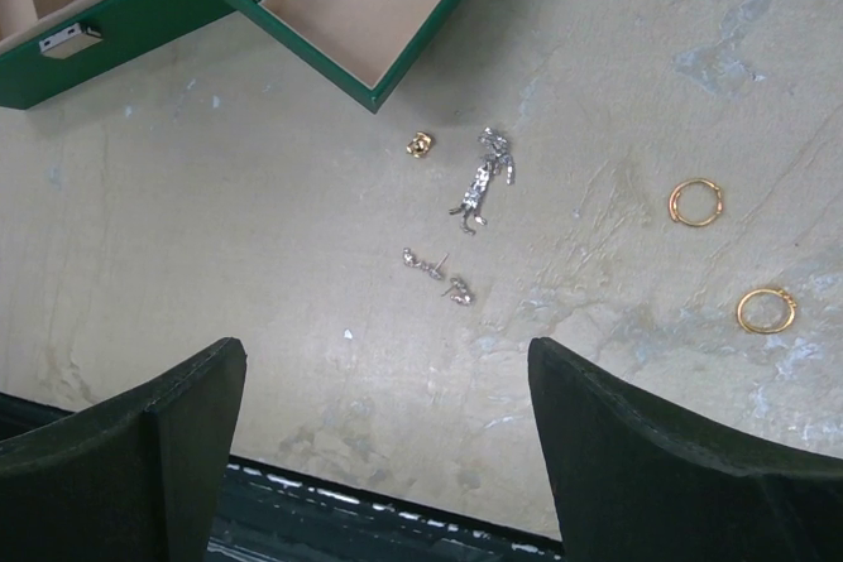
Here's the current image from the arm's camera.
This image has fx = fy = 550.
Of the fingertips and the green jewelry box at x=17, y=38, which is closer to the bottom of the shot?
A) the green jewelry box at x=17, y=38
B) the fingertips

B

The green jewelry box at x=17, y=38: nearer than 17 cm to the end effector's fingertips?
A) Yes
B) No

B

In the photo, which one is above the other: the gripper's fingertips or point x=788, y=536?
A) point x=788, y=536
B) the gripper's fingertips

B

